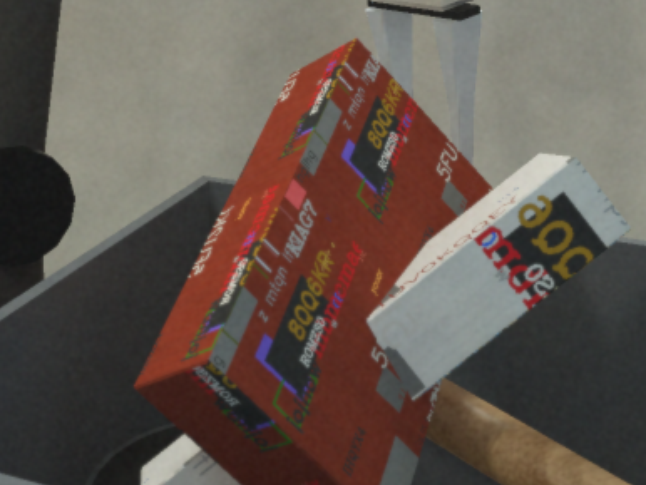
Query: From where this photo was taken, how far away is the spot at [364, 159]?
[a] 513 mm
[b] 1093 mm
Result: [a] 513 mm
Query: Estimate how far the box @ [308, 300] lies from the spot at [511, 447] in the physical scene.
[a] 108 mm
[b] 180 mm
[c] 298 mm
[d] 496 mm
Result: [a] 108 mm
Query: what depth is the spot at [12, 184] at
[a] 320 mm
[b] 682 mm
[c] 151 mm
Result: [b] 682 mm
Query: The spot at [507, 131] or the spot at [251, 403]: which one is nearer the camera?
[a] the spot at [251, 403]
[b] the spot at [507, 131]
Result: [a] the spot at [251, 403]
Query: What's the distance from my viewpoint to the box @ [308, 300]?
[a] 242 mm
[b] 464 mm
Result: [b] 464 mm
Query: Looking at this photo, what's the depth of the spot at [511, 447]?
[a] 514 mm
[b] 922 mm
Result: [a] 514 mm
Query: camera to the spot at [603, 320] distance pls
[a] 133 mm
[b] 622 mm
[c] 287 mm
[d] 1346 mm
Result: [b] 622 mm
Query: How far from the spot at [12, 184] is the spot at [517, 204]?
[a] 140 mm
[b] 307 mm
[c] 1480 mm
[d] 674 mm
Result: [b] 307 mm
